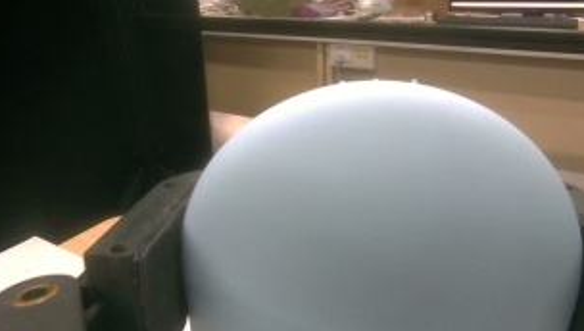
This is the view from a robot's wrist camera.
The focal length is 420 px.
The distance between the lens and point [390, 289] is 67mm.
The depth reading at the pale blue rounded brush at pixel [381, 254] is 67mm.
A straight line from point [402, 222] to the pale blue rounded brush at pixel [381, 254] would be 6mm long.
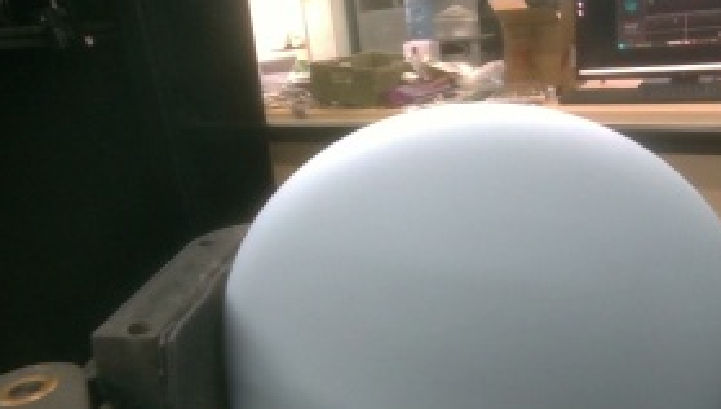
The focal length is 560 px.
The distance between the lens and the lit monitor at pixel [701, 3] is 1431mm.
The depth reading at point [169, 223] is 1428mm.
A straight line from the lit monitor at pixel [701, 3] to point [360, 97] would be 978mm long.
